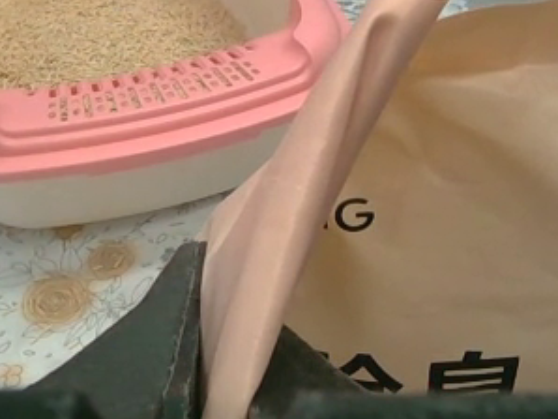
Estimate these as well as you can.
Q1. Distance from the point at 528,128 to the point at 536,223? (in inches) Digits only.
A1. 0.8

Q2. Distance from the point at 542,356 to the point at 234,107? (in inches) Digits only.
A2. 10.8

Q3. Distance from the point at 193,217 to the point at 180,118? (in inches) Digits only.
A3. 3.5

Q4. What distance is the point at 536,223 from the camera at? (in inches) Digits only.
A4. 5.6

Q5. Could you estimate how far the point at 180,118 is from the camera? (in inches) Digits only.
A5. 15.4

